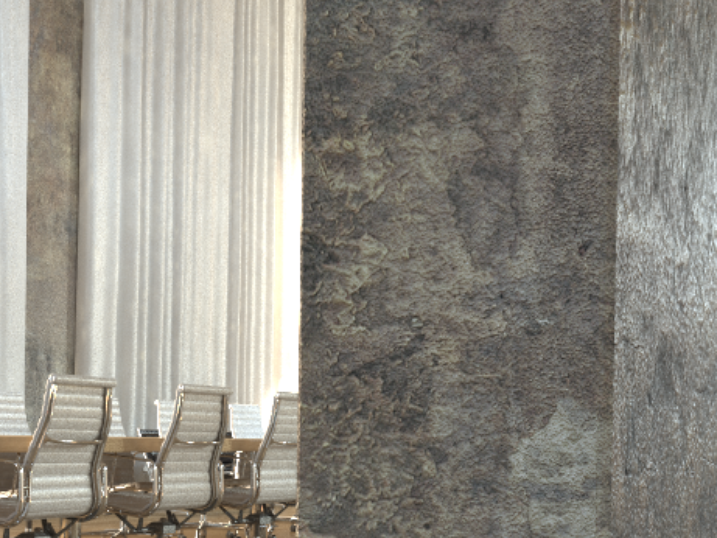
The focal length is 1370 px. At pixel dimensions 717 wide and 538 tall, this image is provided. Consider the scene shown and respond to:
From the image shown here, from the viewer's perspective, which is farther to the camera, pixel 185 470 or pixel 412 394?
pixel 185 470

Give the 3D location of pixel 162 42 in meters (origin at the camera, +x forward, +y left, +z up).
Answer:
(15.52, 2.06, 2.38)

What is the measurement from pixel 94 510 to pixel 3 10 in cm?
826

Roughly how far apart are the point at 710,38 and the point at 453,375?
0.77m

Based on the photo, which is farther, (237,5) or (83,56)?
(237,5)

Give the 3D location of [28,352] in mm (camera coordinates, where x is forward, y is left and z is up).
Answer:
(13593, 3145, -827)

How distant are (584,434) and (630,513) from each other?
0.14 m

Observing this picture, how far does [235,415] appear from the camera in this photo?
10.5 meters

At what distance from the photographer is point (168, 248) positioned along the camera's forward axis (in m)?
15.5

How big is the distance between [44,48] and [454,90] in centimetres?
1282

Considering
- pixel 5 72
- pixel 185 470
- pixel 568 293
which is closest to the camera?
pixel 568 293

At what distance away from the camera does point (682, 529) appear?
6.46 ft

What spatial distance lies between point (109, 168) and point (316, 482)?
1306 centimetres

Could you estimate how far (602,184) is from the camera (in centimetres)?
170

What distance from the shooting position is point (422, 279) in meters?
1.80

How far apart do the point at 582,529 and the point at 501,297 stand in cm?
31

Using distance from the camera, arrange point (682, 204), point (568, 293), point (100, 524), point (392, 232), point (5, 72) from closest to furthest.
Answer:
point (568, 293), point (392, 232), point (682, 204), point (100, 524), point (5, 72)

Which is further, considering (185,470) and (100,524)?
(100,524)

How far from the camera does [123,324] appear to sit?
14672 millimetres

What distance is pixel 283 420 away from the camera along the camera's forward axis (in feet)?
24.3

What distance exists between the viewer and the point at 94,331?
1419 centimetres

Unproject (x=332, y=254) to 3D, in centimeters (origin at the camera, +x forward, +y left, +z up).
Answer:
(187, 3, 2)

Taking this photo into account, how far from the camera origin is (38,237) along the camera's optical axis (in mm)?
13833
